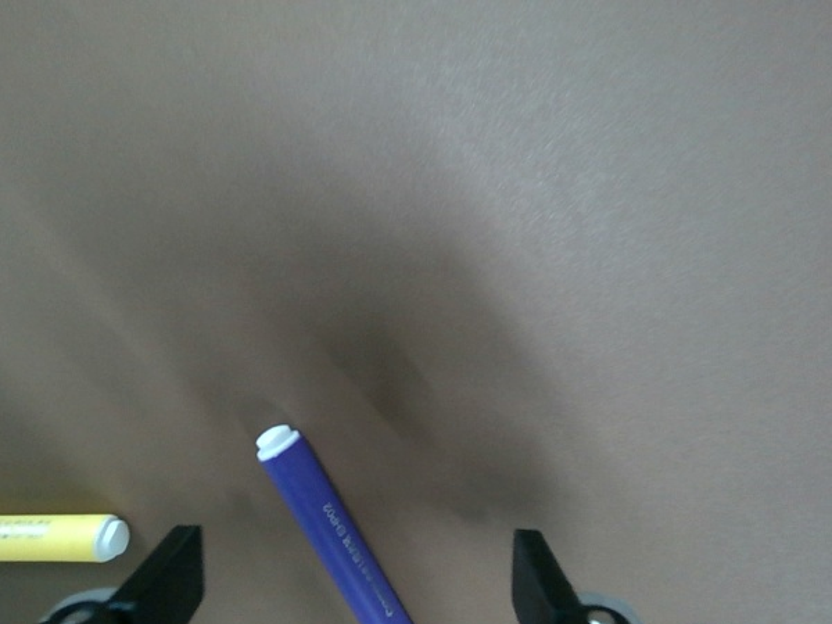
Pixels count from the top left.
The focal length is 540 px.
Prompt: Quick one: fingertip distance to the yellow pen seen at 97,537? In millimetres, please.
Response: Around 92 mm to the yellow pen seen at 97,537.

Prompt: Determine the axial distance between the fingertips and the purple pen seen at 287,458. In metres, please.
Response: About 0.008 m, forward only.

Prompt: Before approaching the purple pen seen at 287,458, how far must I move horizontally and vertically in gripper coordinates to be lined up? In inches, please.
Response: To center the purple pen seen at 287,458 on the tool axis, the gripper moves 0.9 in to the left and 0.9 in up.

